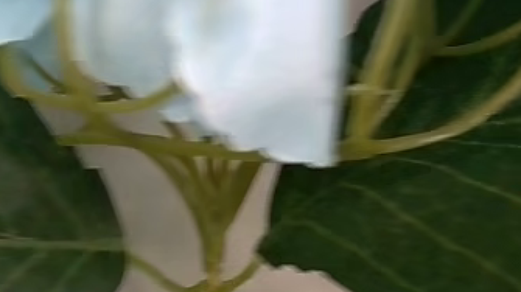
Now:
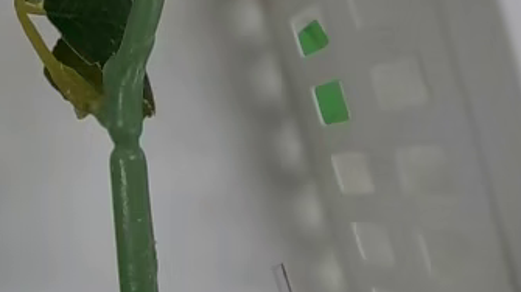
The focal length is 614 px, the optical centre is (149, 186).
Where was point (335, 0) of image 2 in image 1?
out of view
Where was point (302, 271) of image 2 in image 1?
out of view
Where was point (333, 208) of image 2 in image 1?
out of view
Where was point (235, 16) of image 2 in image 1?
out of view
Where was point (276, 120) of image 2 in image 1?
out of view
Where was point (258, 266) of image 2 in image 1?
out of view
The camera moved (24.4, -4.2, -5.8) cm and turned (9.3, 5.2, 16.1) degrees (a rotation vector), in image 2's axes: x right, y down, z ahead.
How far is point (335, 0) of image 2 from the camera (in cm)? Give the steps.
Same point in image 1: out of view, so can't triangulate
Estimated depth ≈ 18.2 cm
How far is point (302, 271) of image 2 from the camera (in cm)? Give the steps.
Same point in image 1: out of view, so can't triangulate
Estimated depth ≈ 22.6 cm
